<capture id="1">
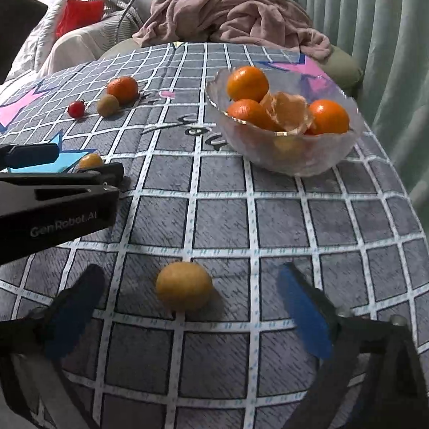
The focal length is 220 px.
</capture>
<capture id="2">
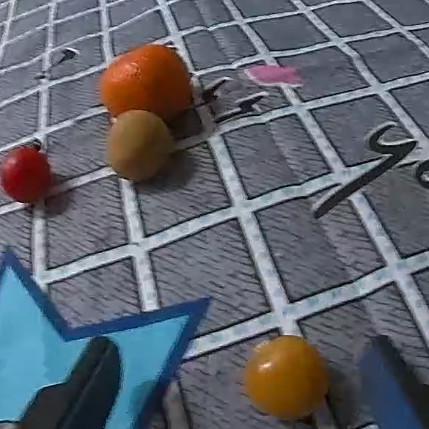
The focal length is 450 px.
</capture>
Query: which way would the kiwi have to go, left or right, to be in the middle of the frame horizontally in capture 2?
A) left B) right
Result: B) right
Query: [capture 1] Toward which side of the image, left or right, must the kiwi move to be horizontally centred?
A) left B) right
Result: B) right
